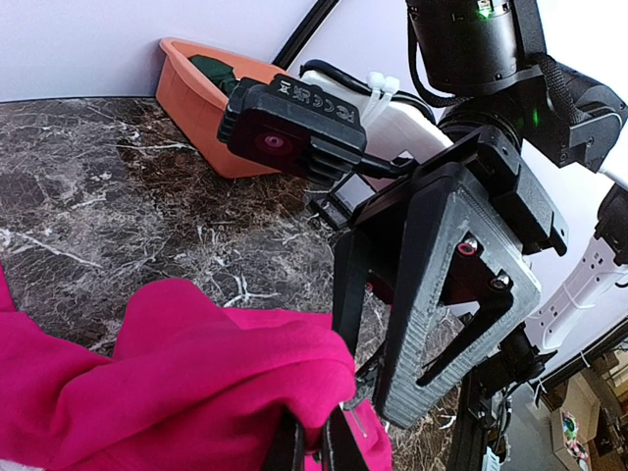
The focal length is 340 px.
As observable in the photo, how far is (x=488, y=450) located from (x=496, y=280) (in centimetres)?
47.3

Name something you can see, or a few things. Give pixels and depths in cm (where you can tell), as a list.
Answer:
- dark green garment [221, 71]: 54.5 cm
- red cloth [147, 373]

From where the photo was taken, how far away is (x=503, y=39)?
4.99 inches

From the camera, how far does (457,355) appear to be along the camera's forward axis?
4.07 inches

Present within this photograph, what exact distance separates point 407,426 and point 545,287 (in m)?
0.71

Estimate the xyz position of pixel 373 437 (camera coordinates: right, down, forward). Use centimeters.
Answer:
(6.8, 20.0, 29.2)

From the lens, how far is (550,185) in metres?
0.55

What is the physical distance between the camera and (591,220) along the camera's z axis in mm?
524

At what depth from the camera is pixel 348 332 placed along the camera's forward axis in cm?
13.7

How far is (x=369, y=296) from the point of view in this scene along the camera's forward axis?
0.49 m

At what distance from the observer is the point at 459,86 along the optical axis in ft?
0.50

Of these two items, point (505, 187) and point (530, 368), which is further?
point (530, 368)

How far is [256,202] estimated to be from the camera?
0.48 metres

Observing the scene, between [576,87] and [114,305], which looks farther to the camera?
[114,305]

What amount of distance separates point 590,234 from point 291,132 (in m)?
0.73

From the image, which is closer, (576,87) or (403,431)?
(576,87)

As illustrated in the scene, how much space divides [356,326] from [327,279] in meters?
0.32

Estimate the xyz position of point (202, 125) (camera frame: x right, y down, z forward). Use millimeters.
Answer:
(-143, -155, 437)
